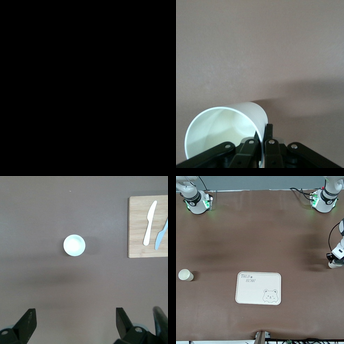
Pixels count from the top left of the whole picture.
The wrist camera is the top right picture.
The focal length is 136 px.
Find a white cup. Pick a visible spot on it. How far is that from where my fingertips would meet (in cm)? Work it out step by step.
Where the fingertips would meet: at (264, 136), depth ≈ 16.4 cm
White cup: at (226, 127), depth ≈ 19.5 cm
Forward = object depth - fingertip depth = 19.5 - 16.4 = 3.1 cm
Right of the fingertips ≈ -5.7 cm
Down from the fingertips ≈ -0.1 cm
Straight-line distance = √(forward² + right² + down²) = √(3.1² + (-5.7)² + (-0.1)²) = 6.5 cm
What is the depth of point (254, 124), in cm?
12.5
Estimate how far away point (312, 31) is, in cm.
21.7
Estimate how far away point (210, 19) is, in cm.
21.7
